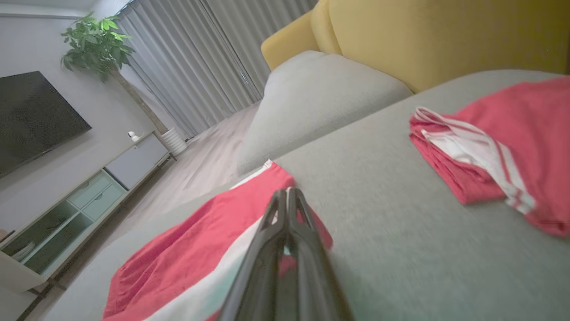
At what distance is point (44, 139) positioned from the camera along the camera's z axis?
190.4 centimetres

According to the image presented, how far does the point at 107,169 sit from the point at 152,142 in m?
0.761

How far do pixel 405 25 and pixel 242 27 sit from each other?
3.293 m

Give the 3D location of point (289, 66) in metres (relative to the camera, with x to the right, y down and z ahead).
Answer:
(0.031, -0.968, 1.888)

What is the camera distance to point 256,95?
3575 mm

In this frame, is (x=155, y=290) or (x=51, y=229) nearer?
(x=155, y=290)

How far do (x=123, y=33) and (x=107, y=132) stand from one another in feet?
5.594

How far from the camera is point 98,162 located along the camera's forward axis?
2.378 m

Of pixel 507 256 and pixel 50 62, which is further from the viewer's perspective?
pixel 50 62

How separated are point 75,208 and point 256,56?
9.507 ft

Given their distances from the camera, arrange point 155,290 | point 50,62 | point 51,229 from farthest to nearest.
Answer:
point 50,62 → point 51,229 → point 155,290

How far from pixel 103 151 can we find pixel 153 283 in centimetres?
297.4

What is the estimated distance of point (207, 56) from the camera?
130.41 inches

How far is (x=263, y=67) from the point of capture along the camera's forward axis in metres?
3.370

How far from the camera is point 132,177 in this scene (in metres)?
2.315

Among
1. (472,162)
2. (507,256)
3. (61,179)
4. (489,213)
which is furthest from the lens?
(61,179)

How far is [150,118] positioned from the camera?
314.9 cm

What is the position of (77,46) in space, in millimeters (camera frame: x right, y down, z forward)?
(-2438, -1551, 2436)

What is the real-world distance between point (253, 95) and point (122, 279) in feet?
11.881

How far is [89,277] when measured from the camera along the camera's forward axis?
0.482 metres

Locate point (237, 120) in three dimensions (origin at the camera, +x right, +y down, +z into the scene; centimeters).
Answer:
(-70.1, -84.3, 317.7)

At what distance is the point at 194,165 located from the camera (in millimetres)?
2340

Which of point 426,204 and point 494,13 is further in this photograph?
point 494,13
